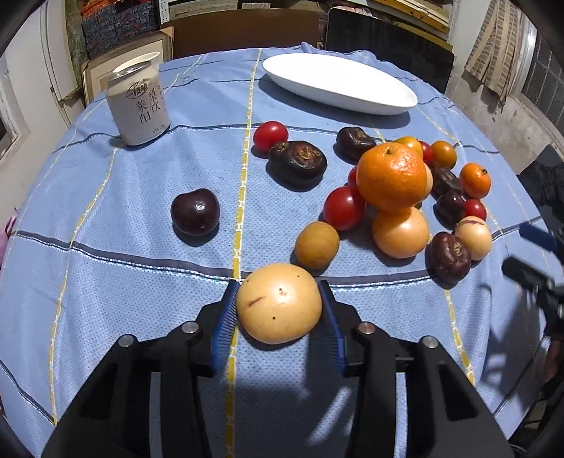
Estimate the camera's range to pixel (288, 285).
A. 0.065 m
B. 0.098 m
B. 0.098 m
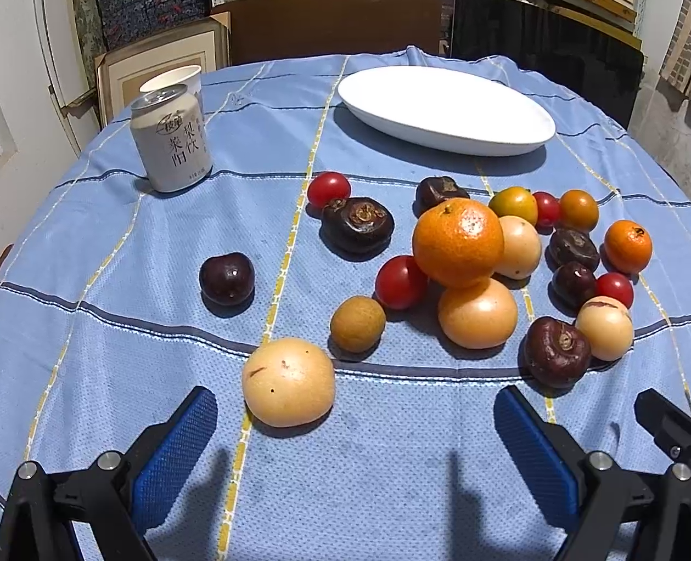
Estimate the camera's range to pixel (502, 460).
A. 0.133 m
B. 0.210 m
A. 0.133 m
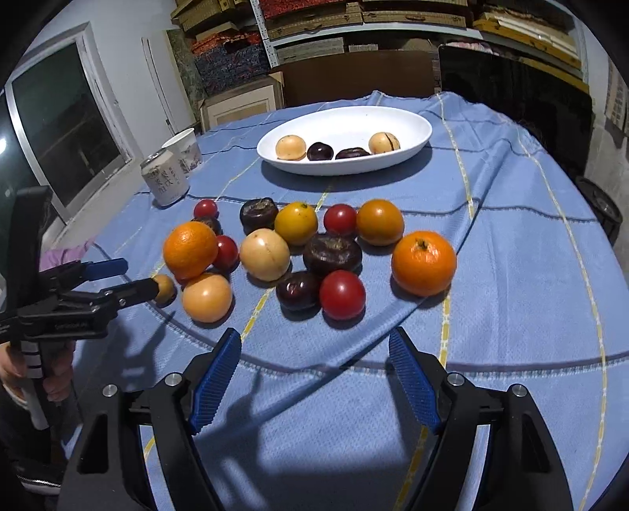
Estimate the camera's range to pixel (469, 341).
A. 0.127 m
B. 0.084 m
A. 0.127 m
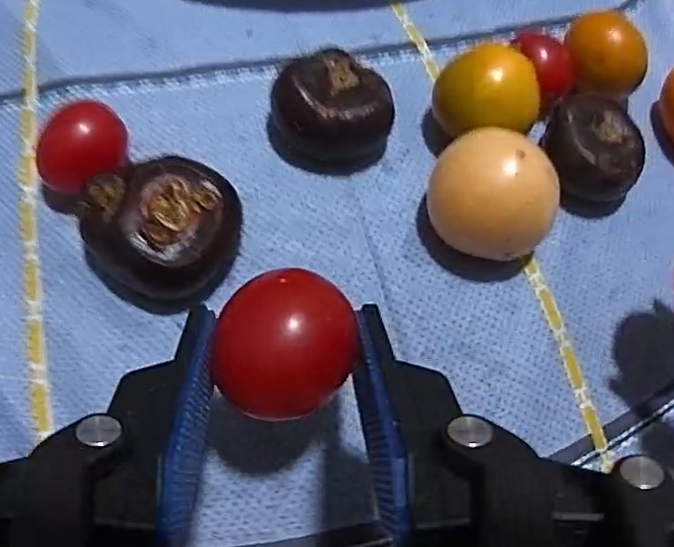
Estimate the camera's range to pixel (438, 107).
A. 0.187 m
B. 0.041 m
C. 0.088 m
A. 0.187 m
